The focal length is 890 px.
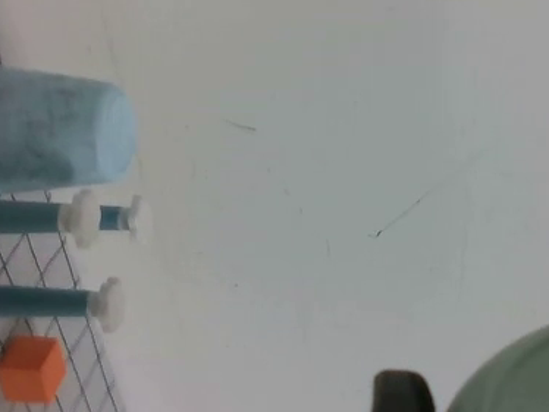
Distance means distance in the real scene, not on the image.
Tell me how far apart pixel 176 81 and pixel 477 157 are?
0.770ft

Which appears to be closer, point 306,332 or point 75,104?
point 75,104

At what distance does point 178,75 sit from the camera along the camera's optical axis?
67.6 cm

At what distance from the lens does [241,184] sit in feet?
2.371

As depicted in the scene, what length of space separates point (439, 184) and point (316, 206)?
102 mm

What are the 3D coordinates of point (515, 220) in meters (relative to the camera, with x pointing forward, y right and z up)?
(0.697, 0.192, -0.012)

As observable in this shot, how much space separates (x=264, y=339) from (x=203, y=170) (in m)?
0.189

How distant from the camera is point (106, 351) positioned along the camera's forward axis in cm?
87.0

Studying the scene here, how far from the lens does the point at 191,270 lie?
0.788m

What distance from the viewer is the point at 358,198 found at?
711 millimetres

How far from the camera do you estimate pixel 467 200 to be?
2.277 ft

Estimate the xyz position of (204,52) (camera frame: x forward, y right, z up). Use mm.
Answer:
(660, -51, 113)

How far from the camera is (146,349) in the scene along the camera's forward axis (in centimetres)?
86.4

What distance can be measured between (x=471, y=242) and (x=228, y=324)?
24.1cm

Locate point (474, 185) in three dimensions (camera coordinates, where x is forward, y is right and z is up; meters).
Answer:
(0.685, 0.156, 0.016)

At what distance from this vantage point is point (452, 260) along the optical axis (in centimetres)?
73.0

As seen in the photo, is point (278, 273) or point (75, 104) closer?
point (75, 104)

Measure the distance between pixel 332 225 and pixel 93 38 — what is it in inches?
9.24

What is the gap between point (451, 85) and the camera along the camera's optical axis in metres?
0.640

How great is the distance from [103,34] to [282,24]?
0.438 ft
